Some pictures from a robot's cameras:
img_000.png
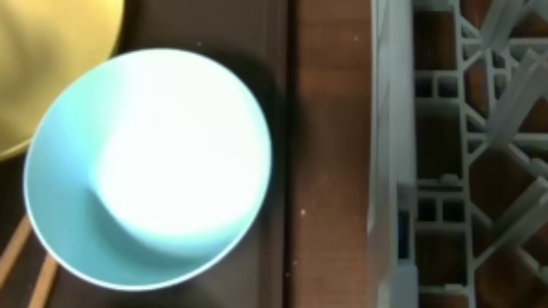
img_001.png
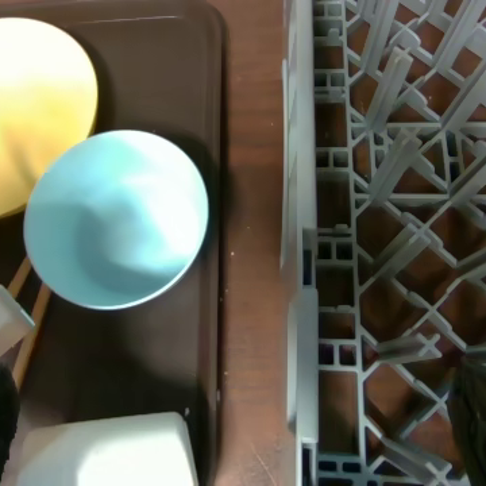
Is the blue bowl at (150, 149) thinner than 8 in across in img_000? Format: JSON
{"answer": true}
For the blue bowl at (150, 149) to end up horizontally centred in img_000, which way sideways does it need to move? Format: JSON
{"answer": "right"}
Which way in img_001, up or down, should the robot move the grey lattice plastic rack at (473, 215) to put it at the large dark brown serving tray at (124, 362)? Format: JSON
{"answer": "down"}
